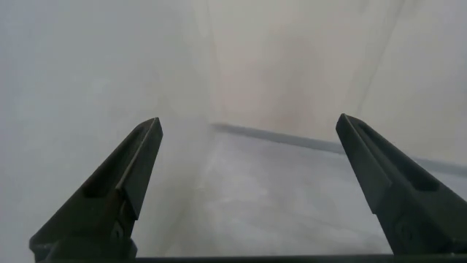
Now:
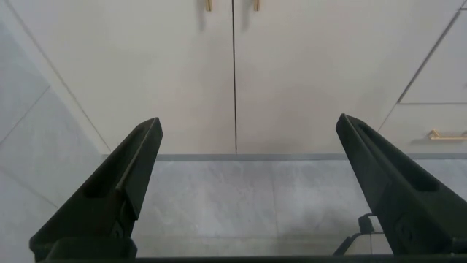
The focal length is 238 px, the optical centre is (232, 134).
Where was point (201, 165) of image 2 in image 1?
[295, 149]
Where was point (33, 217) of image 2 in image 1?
[173, 158]
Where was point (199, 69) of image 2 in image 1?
[334, 54]
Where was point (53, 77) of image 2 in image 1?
[205, 48]
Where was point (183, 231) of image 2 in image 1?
[275, 204]
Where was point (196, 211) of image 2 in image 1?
[288, 189]
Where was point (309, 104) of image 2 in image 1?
[436, 103]
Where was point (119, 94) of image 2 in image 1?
[252, 69]
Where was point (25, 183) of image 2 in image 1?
[175, 129]
